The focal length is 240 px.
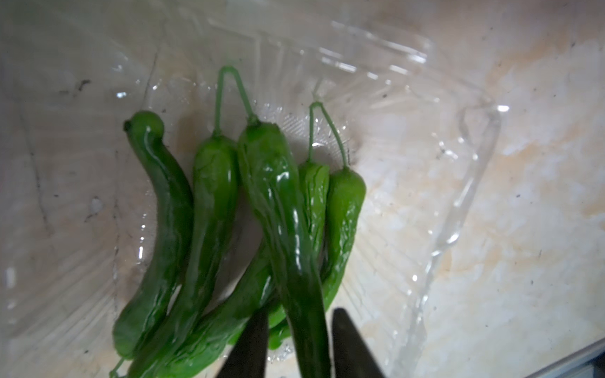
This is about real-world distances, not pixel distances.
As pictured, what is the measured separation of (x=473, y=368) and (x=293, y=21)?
251 millimetres

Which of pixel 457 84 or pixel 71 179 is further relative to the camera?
pixel 457 84

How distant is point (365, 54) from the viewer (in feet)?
0.37

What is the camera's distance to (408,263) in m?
0.15

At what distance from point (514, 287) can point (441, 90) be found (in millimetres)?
143

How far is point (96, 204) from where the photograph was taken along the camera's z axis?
0.10m

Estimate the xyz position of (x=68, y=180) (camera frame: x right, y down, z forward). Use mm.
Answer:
(-104, -3, 101)

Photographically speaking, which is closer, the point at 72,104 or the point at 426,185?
the point at 72,104

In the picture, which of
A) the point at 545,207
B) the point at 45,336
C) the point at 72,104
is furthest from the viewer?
the point at 545,207

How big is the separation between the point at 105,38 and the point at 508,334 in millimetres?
295

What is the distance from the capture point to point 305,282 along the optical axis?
0.09 m

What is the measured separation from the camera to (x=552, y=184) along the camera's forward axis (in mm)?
153

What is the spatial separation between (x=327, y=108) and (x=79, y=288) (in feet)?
0.49

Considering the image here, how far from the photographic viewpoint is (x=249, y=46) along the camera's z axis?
0.10 metres

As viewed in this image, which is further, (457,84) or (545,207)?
(545,207)

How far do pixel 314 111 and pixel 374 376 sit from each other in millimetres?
97

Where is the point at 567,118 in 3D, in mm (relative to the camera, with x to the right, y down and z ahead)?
(155, -39, 142)

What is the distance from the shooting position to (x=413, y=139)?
0.419ft

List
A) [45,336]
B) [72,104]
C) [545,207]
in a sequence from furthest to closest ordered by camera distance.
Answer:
[545,207] > [45,336] > [72,104]

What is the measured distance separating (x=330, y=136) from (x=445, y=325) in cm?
15.0

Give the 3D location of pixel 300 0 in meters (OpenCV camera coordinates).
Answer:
(-0.001, -0.076, 0.101)

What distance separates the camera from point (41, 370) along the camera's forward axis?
0.12 meters

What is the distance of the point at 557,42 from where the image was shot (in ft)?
0.42
